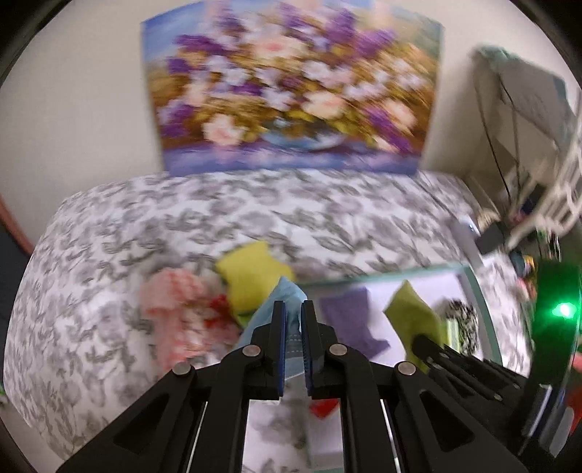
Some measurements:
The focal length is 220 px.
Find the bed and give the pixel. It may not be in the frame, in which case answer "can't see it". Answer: 109,255
